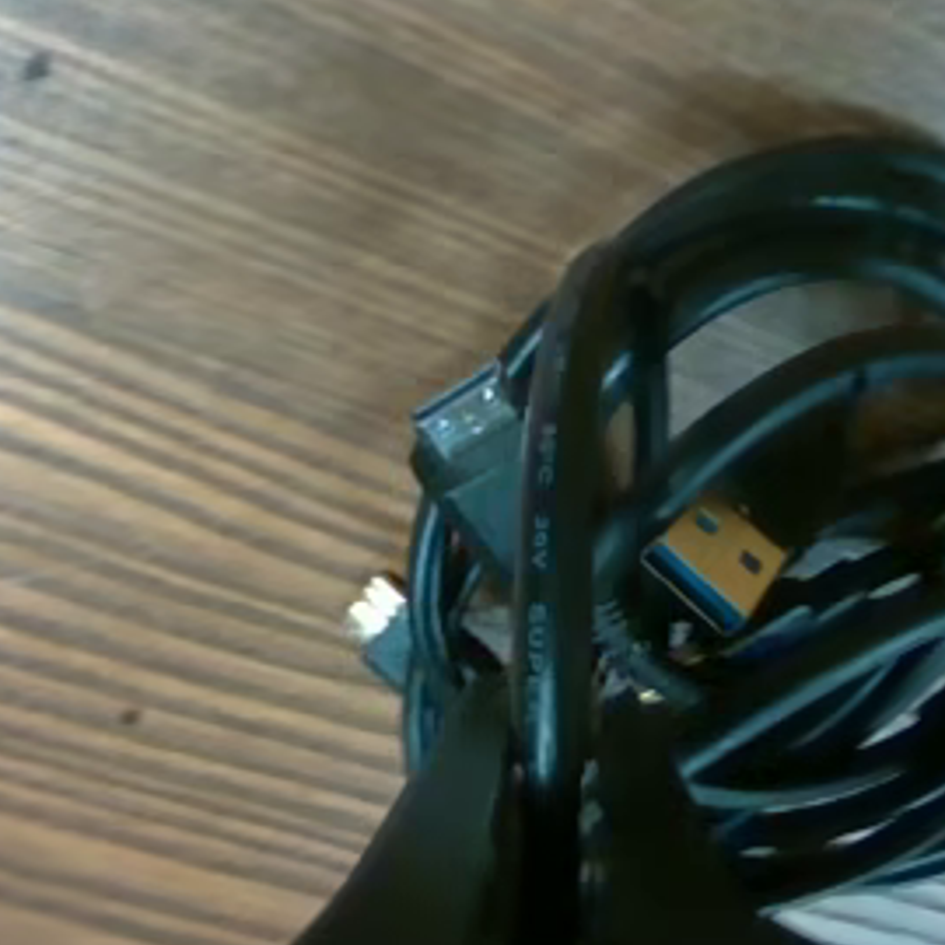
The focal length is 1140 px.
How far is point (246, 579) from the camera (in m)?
0.182
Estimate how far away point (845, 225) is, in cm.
15.7
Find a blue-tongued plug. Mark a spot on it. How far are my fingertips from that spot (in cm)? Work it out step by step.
Where the fingertips would meet: at (547, 741), depth: about 9.5 cm
Blue-tongued plug: at (715, 558), depth: about 16.1 cm
Ahead = object depth - fingertip depth = 16.1 - 9.5 = 6.6 cm
Right of the fingertips: about 2.3 cm
Down from the fingertips: about -0.3 cm
Straight-line distance = sqrt(ahead^2 + right^2 + down^2) = sqrt(6.6^2 + 2.3^2 + (-0.3)^2) = 7.0 cm
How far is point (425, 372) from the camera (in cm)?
17.0
